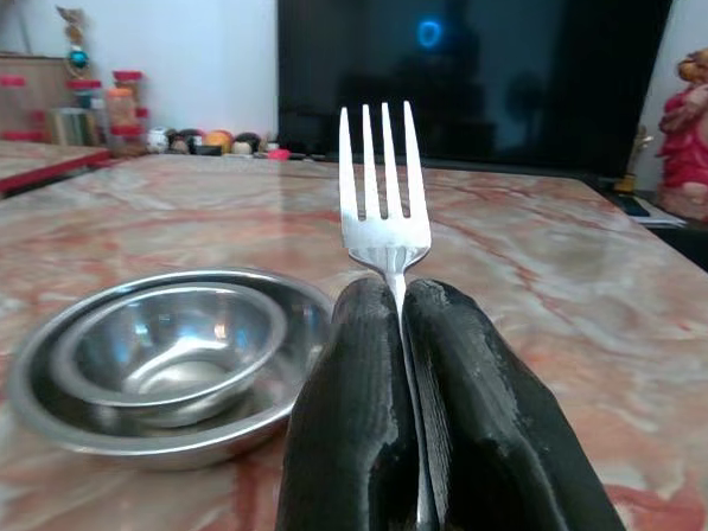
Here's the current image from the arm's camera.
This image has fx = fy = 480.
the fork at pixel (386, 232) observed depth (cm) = 12.3
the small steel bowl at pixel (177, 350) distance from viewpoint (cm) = 28.9
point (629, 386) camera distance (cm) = 31.1
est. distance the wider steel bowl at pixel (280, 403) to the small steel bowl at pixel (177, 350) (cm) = 10.8
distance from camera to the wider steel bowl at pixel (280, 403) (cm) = 21.3
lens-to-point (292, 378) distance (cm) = 24.5
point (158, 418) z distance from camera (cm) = 21.9
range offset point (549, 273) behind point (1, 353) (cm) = 16.1
